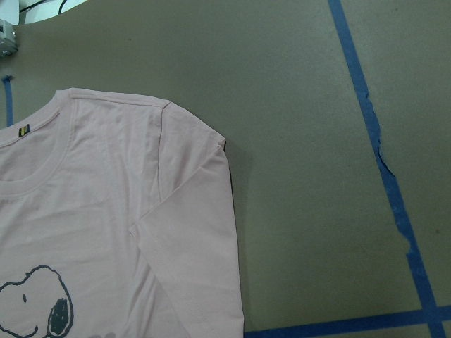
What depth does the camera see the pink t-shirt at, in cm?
33.7 cm
